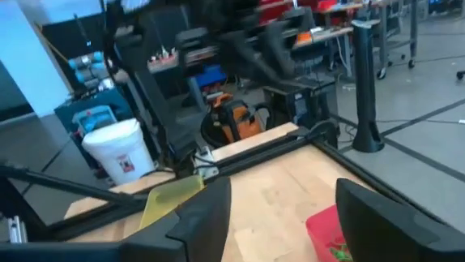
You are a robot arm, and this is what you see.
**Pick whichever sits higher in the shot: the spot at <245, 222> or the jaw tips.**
the jaw tips

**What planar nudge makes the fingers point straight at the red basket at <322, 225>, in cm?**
right: 9.3 cm and down: 22.9 cm

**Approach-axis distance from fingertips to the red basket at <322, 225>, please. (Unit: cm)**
26.8 cm

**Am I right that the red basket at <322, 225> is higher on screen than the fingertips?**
no

